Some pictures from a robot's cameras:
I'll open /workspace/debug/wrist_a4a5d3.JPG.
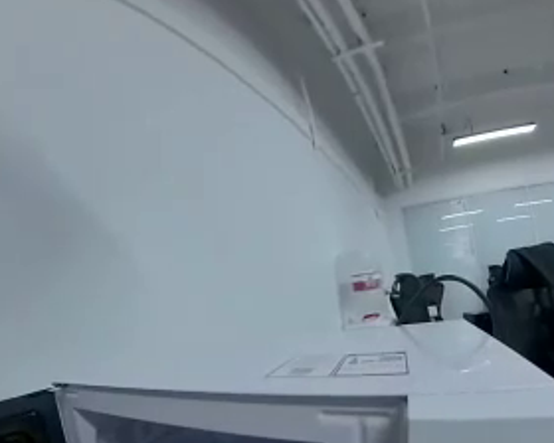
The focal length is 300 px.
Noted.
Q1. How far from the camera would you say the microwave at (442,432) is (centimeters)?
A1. The camera is 9.0 cm from the microwave at (442,432).

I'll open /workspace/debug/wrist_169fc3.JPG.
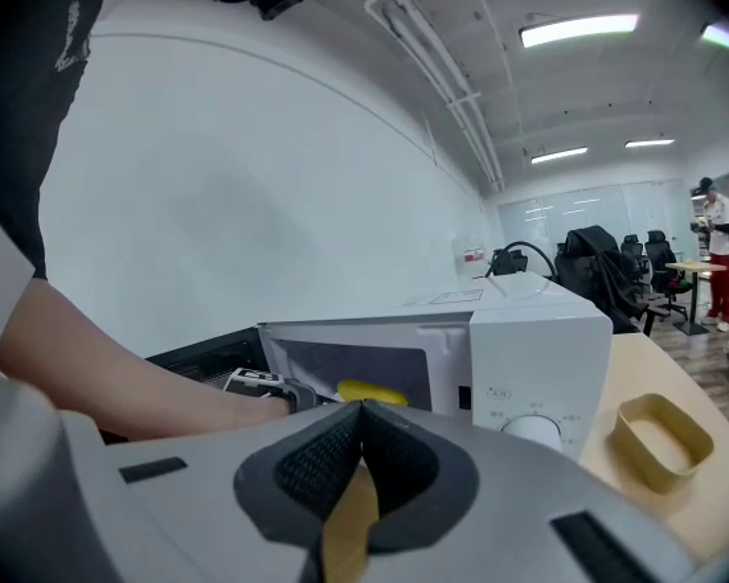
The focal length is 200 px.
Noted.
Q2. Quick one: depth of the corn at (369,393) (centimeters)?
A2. Looks like 29.1 cm.

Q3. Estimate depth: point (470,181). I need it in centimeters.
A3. 288.4 cm from the camera.

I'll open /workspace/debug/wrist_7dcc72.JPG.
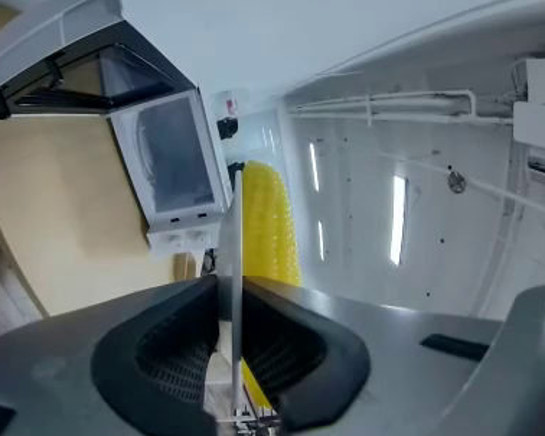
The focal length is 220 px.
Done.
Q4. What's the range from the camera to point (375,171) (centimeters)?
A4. It's roughly 389.5 cm from the lens.

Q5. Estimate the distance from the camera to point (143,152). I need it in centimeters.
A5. Its depth is about 45.3 cm.

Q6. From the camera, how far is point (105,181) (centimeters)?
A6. That's 37.2 cm.

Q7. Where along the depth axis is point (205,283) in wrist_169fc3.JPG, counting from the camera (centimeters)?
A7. Estimated at 41.1 cm.

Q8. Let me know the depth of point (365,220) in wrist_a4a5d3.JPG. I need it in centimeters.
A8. Somewhere near 312.3 cm.

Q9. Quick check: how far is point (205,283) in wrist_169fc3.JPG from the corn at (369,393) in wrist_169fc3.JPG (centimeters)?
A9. The distance is about 44.9 cm.

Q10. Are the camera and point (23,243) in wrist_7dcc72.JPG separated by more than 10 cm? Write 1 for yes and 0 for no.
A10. 1

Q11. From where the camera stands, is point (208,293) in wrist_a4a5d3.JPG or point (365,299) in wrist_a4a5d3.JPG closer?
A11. Pretty sure it's point (208,293) in wrist_a4a5d3.JPG.

